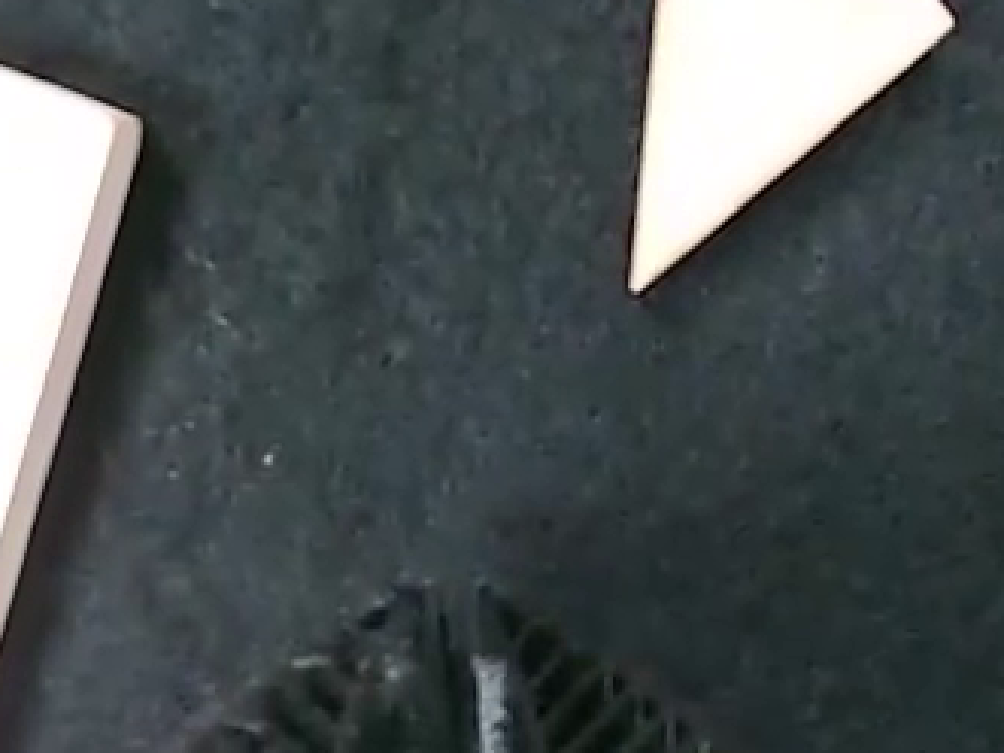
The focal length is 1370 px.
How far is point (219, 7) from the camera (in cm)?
12.1
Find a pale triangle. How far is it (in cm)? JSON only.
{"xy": [765, 4], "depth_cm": 11.5}
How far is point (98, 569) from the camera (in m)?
0.130
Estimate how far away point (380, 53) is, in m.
0.122
